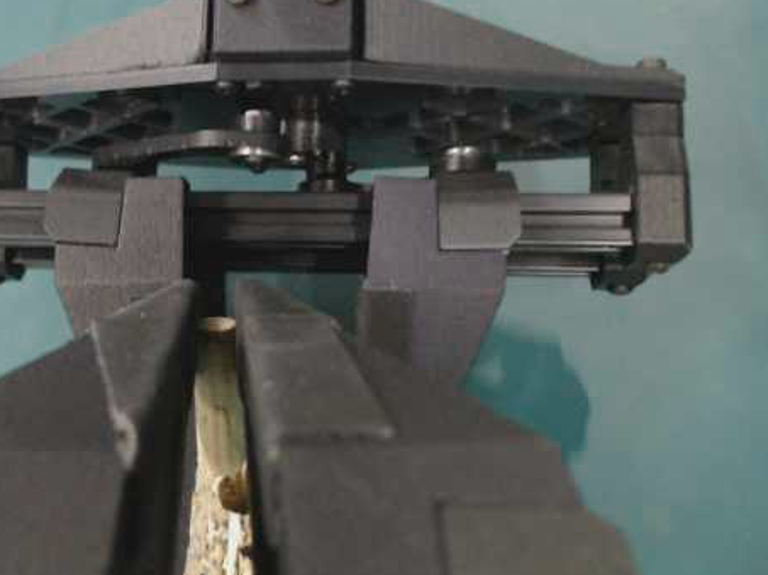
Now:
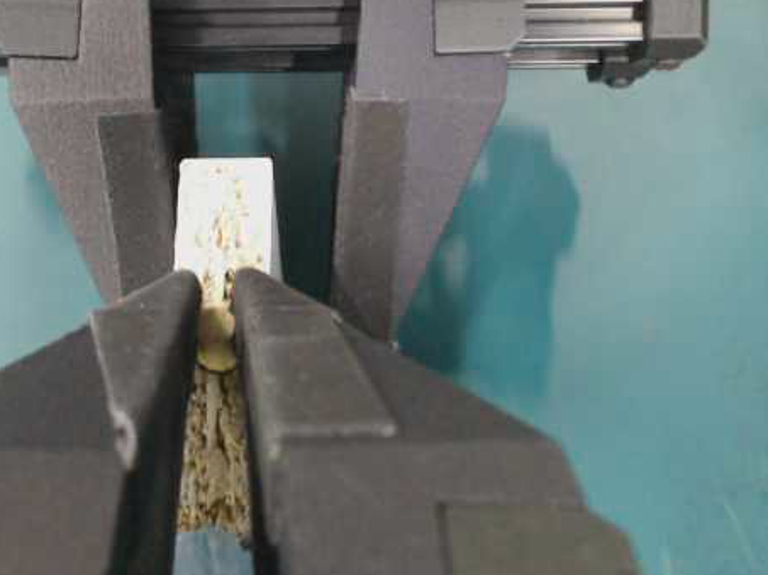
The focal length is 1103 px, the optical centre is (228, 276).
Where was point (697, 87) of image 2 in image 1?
[701, 304]
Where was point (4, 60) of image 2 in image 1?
[52, 248]
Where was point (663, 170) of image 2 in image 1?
[671, 379]
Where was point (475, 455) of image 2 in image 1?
on the gripper
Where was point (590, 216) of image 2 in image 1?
[601, 419]
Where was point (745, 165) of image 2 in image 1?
[750, 376]
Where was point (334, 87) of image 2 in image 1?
[358, 295]
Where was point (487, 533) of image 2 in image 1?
on the gripper
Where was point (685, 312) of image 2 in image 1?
[697, 514]
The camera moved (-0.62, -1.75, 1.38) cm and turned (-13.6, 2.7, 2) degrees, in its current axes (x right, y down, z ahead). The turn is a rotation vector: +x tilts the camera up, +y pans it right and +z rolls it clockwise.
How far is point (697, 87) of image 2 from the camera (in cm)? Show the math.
Same point in image 1: (701, 304)
Lens distortion: small
With the camera's turn undone = (701, 304) rotated by (13.6, -2.7, -2) degrees = (647, 25)
Shift in y = 25 - 87 = -62 px
Pixels from centre = 25 - 276 = -251 px
Depth = (focal length × move down - pixels from centre × move ahead) / shift = (1103 × (-1.75) - (-251) × 1.38) / (-62) = (-1930.25 - (-346.38)) / (-62) = -1583.87 / (-62) = 25.5 cm
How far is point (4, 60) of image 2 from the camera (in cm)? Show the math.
Same point in image 1: (52, 248)
Lens distortion: small
With the camera's turn undone = (52, 248) rotated by (13.6, -2.7, -2) degrees = (-15, -15)
Shift in y = -15 - 60 = -75 px
Pixels from centre = -15 - 276 = -291 px
Depth = (focal length × move down - pixels from centre × move ahead) / shift = (1103 × (-1.75) - (-291) × 1.38) / (-75) = (-1930.25 - (-401.58)) / (-75) = -1528.67 / (-75) = 20.4 cm
